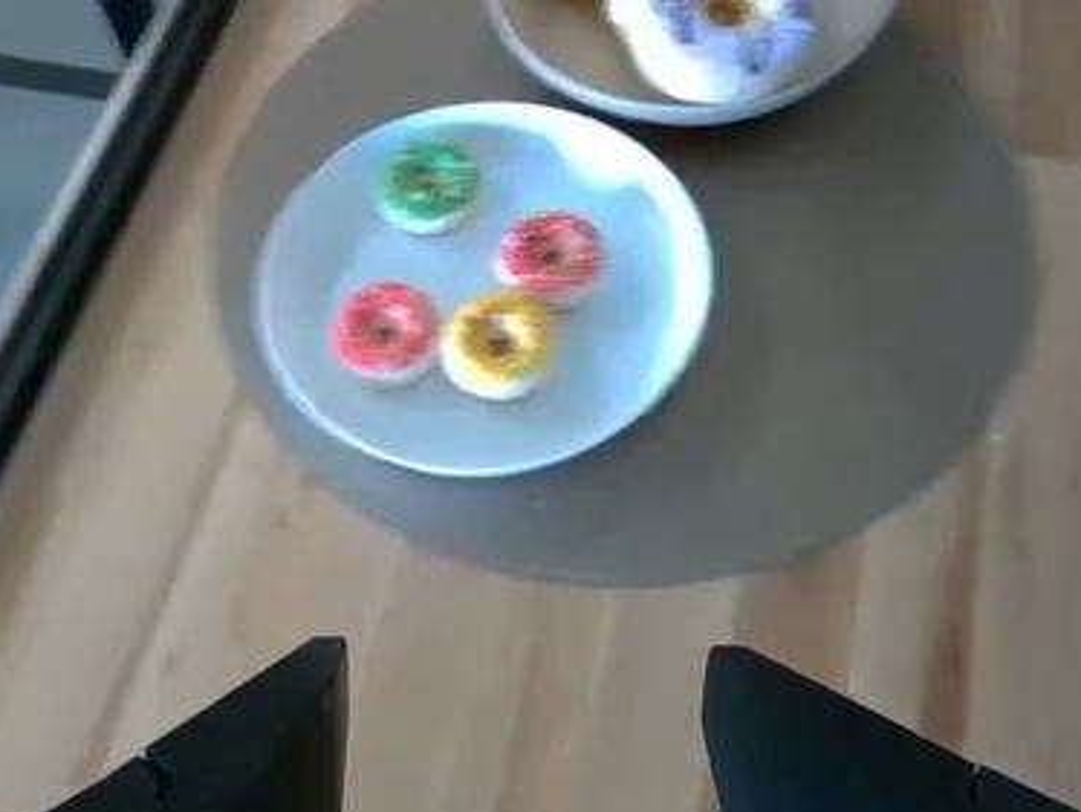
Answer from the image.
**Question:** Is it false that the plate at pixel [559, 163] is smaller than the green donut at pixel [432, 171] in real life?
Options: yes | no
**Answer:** yes

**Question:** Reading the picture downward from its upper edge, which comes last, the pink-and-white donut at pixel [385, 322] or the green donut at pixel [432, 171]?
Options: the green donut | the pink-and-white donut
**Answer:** the pink-and-white donut

